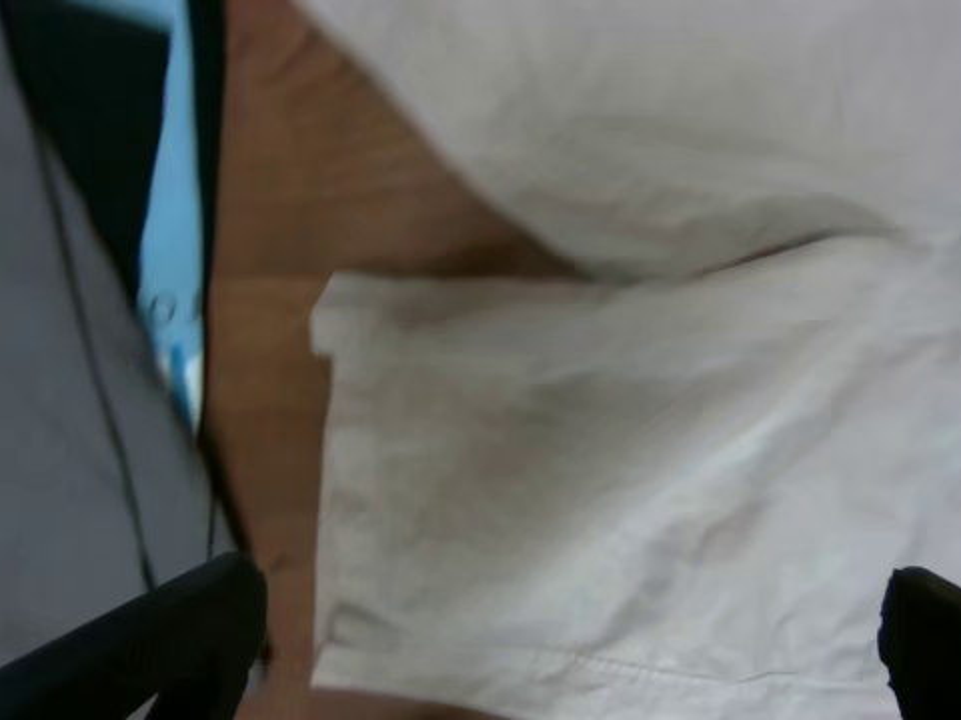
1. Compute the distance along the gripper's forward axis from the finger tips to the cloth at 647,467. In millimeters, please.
226 mm
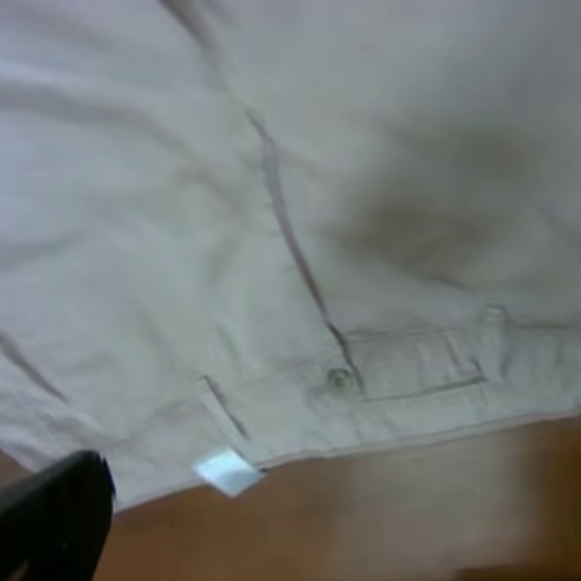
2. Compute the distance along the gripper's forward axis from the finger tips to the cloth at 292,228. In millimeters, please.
241 mm
